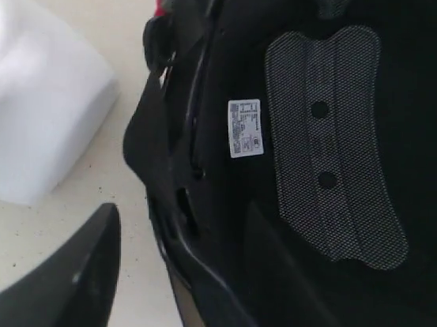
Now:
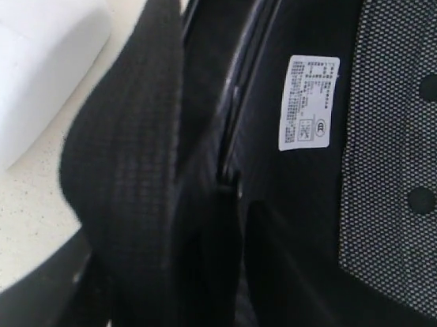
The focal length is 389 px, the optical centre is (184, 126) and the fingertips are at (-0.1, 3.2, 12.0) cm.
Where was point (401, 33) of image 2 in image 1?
[290, 81]
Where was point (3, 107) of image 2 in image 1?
[60, 142]
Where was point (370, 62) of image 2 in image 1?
[277, 99]
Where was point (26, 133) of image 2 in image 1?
[68, 163]
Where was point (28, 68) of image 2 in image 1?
[76, 117]
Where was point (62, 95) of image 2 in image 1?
[90, 137]
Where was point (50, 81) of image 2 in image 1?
[86, 126]
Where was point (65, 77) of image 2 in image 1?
[93, 123]
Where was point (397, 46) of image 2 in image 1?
[291, 88]
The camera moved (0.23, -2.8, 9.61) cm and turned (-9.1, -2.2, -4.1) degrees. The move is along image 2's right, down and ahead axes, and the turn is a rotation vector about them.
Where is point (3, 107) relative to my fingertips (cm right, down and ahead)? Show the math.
Match in image 1: (60, 142)
Lens distortion: small
Without the rotation = (60, 142) rotated by (9.1, 2.2, 4.1) degrees = (77, 72)
Parallax in x = 77 - 3 = 74 px
Pixels from centre = 77 - 184 = -107 px
Depth = (focal length × move right - pixels from centre × move ahead) / parallax = (389 × 0.23 - (-107) × 9.61) / 74 = (89.47 - (-1028.27)) / 74 = 1117.74 / 74 = 15.1 cm
Right of the camera = (x - centre x) × depth / focal length = (3 - 184) × 15.1 / 389 = -7.0 cm
Down from the camera = (y - centre y) × depth / focal length = (107 - 126) × 15.1 / 389 = -0.7 cm
Offset = (right, down, depth) - fingertips = (-7.0, -0.7, 15.1) - (-0.1, 3.2, 12.0) = (-6.9, -3.9, 3.1) cm
Between the fingers? no
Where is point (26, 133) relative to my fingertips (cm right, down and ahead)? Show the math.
Match in image 1: (68, 163)
Lens distortion: small
Without the rotation = (68, 163) rotated by (9.1, 2.2, 4.1) degrees = (84, 93)
Parallax in x = 84 - 26 = 58 px
Pixels from centre = 84 - 184 = -100 px
Depth = (focal length × move right - pixels from centre × move ahead) / parallax = (389 × 0.23 - (-100) × 9.61) / 58 = (89.47 - (-961)) / 58 = 1050.47 / 58 = 18.1 cm
Right of the camera = (x - centre x) × depth / focal length = (26 - 184) × 18.1 / 389 = -7.4 cm
Down from the camera = (y - centre y) × depth / focal length = (133 - 126) × 18.1 / 389 = 0.3 cm
Offset = (right, down, depth) - fingertips = (-7.4, 0.3, 18.1) - (-0.1, 3.2, 12.0) = (-7.3, -2.9, 6.1) cm
Between the fingers? no
